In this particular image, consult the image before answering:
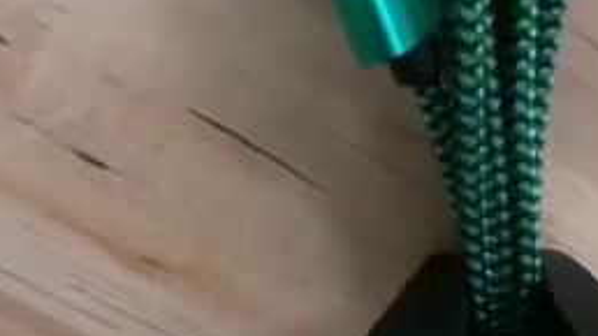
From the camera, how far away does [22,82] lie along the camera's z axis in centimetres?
10.4

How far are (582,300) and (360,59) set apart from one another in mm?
37

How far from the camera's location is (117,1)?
0.10 m

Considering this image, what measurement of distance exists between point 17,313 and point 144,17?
48mm

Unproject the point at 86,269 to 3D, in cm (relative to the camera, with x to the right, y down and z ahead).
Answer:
(-2.9, 1.4, 11.3)

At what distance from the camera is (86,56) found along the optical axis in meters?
0.10

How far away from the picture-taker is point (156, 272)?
0.11 metres

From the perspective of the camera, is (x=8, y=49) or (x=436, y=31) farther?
(x=8, y=49)

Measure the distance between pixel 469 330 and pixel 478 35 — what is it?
0.109ft

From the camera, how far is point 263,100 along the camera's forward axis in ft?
0.34

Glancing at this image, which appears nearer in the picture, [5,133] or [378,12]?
[378,12]

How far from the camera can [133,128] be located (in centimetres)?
10.6

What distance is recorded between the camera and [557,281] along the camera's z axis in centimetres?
8.8

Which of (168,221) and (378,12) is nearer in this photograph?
(378,12)

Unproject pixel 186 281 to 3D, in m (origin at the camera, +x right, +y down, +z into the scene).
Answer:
(-0.016, 0.016, 0.113)

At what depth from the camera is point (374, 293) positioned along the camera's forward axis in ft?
0.37

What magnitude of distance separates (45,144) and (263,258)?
0.109 feet

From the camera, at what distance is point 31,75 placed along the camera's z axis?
10.4 cm

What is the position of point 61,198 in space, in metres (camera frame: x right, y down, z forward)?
(-0.032, 0.004, 0.110)

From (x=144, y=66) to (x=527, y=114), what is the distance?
5.0 centimetres

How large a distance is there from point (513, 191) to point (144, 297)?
5.7 centimetres
